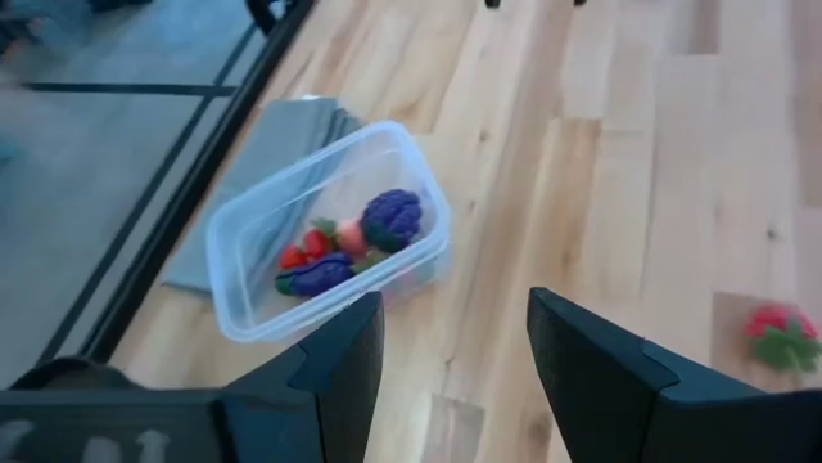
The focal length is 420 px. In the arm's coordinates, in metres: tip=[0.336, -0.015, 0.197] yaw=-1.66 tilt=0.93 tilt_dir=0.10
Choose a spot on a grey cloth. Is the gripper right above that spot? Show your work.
Grey cloth: pixel (298, 126)
Going straight down, the gripper lands at: (503, 421)
Gap right in the image ≈ -0.189 m
Gap up in the image ≈ 0.301 m
Image right, in the arm's axes = (cos(yaw), sin(yaw)) = (cos(-1.66), sin(-1.66)) = (-0.089, -0.996)
Image up, in the arm's axes = (-sin(yaw), cos(yaw)) = (0.996, -0.089)
Move = gap right × image right + gap up × image up = -0.189 × (-0.089, -0.996) + 0.301 × (0.996, -0.089) = (0.317, 0.161) m
New position = tip + move = (0.336, -0.015) + (0.317, 0.161) = (0.653, 0.146) m
Length of the move = √(0.317² + 0.161²) = 0.356 m
Lined up (within 0.02 m)? 0.356 ≥ 0.02, so no
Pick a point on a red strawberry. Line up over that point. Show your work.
Red strawberry: pixel (292, 256)
Going straight down, the gripper lands at: (503, 421)
Gap right in the image ≈ -0.167 m
Gap up in the image ≈ 0.135 m
Image right, in the arm's axes = (cos(yaw), sin(yaw)) = (cos(-1.66), sin(-1.66)) = (-0.089, -0.996)
Image up, in the arm's axes = (-sin(yaw), cos(yaw)) = (0.996, -0.089)
Move = gap right × image right + gap up × image up = -0.167 × (-0.089, -0.996) + 0.135 × (0.996, -0.089) = (0.149, 0.154) m
New position = tip + move = (0.336, -0.015) + (0.149, 0.154) = (0.485, 0.139) m
Length of the move = √(0.149² + 0.154²) = 0.214 m
Lined up before moving (within 0.02 m)? 0.214 ≥ 0.02, so no
